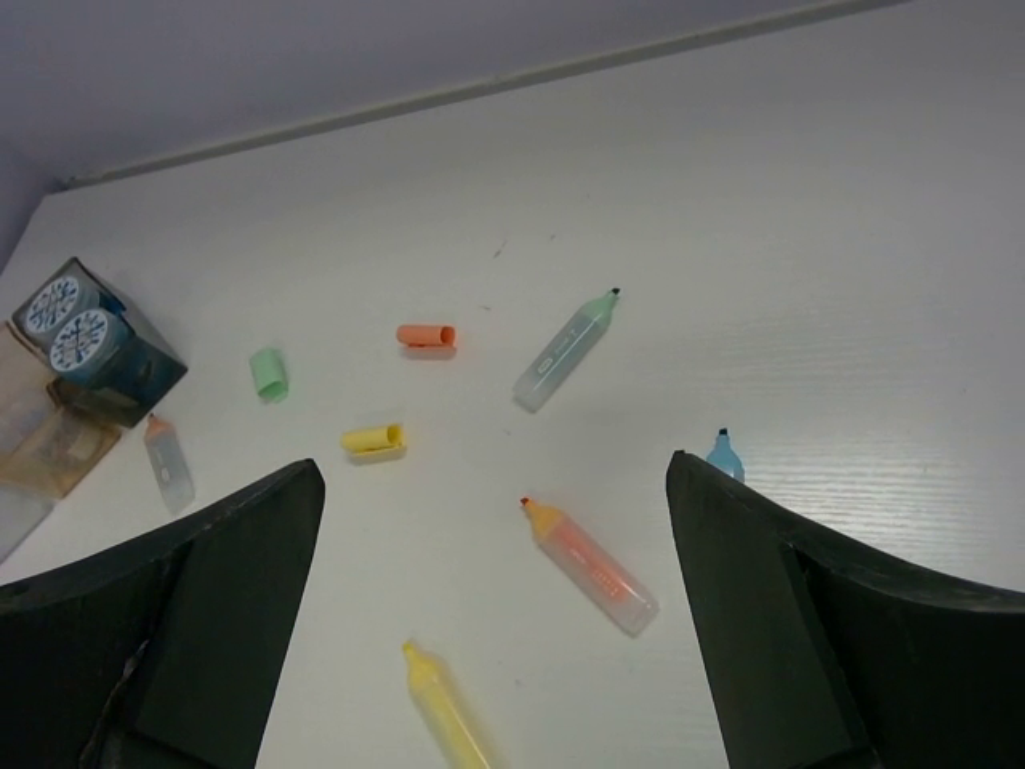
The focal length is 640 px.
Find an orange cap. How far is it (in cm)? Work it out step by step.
Location: (410, 335)
Opposite edges: (397, 336), (455, 336)
Apparent size = 455 - 397 = 58 px
Real size ≈ 4.3 cm
Distance = focal length * real size / apparent size = 640 * 4.3 / 58 = 47.4 cm
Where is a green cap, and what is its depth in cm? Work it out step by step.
Location: (265, 364)
Opposite edges: (262, 350), (275, 401)
Apparent size = sqrt((275 - 262)^2 + (401 - 350)^2) = 53 px
Real size ≈ 4.4 cm
Distance = focal length * real size / apparent size = 640 * 4.4 / 53 = 53.1 cm
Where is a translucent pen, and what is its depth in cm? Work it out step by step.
Location: (588, 324)
Opposite edges: (520, 404), (617, 289)
Apparent size = sqrt((617 - 520)^2 + (404 - 289)^2) = 150 px
Real size ≈ 10.7 cm
Distance = focal length * real size / apparent size = 640 * 10.7 / 150 = 45.7 cm
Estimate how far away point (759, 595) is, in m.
0.093
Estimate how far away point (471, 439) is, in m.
0.436
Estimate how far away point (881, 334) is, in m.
0.377
